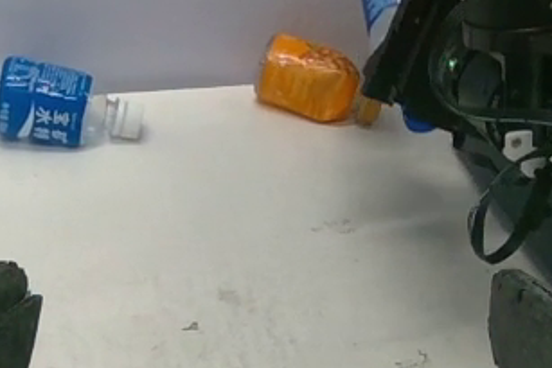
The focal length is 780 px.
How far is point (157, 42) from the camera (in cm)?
70.1
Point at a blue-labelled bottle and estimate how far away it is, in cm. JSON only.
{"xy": [26, 97], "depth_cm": 61.7}
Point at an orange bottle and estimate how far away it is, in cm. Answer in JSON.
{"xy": [311, 79], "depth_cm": 70.1}
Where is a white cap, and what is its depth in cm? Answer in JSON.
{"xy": [126, 119], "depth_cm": 65.7}
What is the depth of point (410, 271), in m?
0.597
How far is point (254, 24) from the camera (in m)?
0.723
